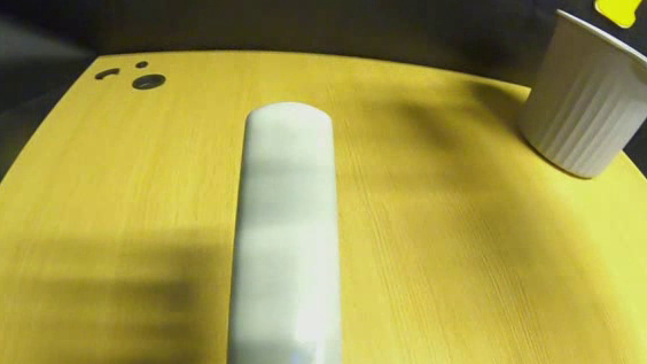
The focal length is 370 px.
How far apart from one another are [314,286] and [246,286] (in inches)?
0.88

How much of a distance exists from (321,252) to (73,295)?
267 millimetres

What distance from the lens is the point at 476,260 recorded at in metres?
0.365

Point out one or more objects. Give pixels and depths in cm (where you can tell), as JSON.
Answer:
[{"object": "wooden table", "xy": [464, 280], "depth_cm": 34.2}, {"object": "white broom", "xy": [286, 256], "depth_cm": 11.8}, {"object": "white ribbed garbage bin", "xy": [592, 100]}]

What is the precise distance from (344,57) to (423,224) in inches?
19.70

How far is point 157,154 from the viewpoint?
0.421 metres

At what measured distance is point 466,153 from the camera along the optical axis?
0.528 m

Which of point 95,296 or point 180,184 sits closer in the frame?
point 95,296

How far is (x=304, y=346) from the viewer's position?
0.102 m

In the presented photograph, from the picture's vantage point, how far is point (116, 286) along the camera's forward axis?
10.71 inches

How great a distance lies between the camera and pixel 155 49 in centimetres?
65.1

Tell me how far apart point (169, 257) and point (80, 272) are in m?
0.089

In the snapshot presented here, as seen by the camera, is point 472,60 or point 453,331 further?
point 472,60

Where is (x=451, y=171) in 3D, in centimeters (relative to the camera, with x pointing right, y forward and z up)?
(17.6, 48.3, 1.9)

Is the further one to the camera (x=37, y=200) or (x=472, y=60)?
(x=472, y=60)

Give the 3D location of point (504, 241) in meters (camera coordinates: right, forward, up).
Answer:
(0.217, 0.394, -0.074)

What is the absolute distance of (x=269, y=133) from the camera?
146 millimetres

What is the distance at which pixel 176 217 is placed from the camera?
348 millimetres
